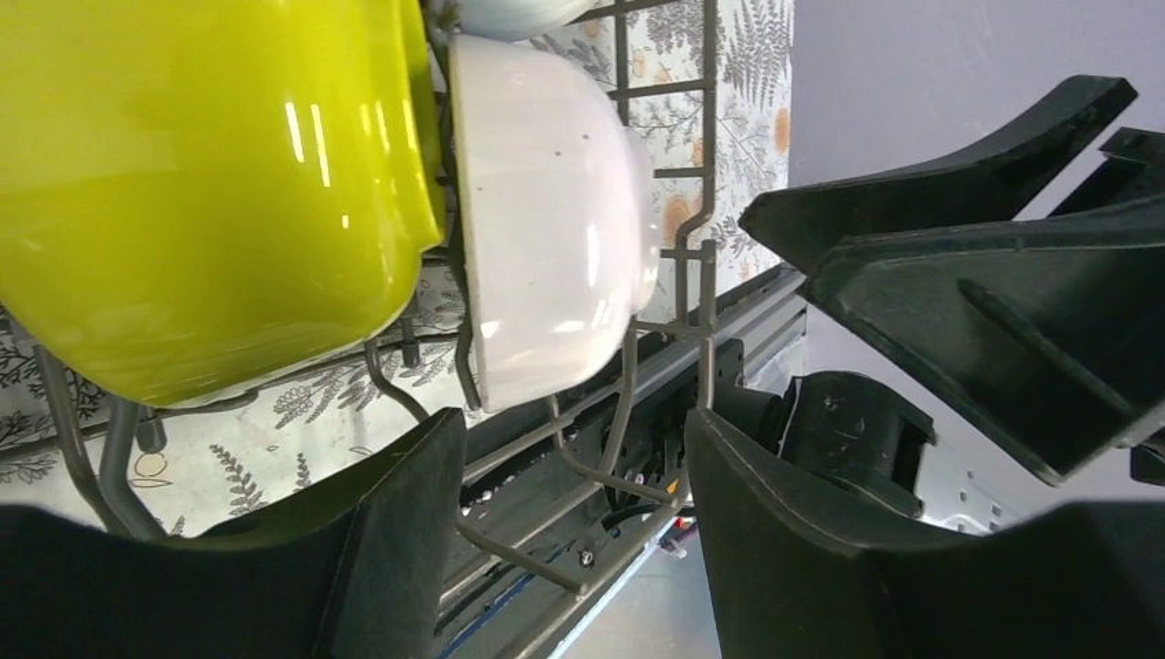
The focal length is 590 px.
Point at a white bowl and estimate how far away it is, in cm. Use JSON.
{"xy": [551, 165], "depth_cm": 13.6}
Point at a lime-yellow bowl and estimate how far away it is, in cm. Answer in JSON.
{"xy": [224, 205], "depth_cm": 7.8}
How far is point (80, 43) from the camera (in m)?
0.07
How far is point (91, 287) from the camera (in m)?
0.07
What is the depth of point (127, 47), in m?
0.07
